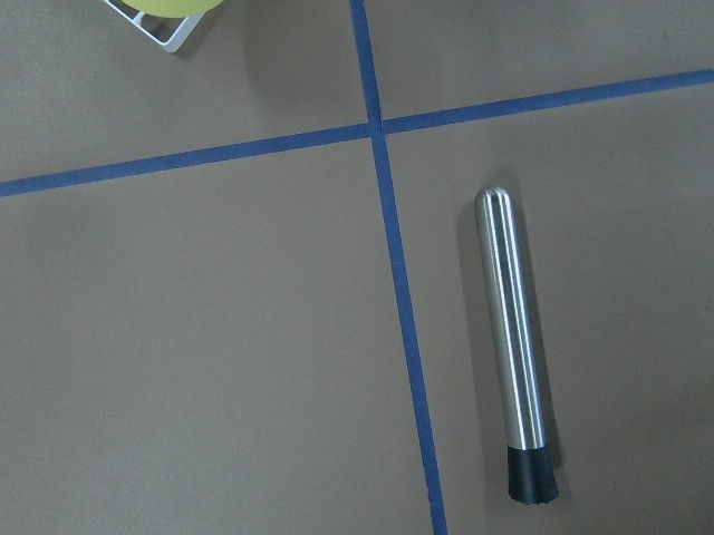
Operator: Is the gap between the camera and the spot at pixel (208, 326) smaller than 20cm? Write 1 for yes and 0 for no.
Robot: 0
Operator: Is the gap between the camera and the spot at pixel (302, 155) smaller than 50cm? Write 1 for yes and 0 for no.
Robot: 1
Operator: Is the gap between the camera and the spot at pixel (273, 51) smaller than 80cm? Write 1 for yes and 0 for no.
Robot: 1
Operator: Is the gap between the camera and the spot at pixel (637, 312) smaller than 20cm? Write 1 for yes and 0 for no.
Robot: 0
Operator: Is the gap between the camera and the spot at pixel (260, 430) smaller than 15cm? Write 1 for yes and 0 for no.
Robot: 0
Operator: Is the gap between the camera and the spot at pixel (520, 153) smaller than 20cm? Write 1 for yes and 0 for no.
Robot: 0
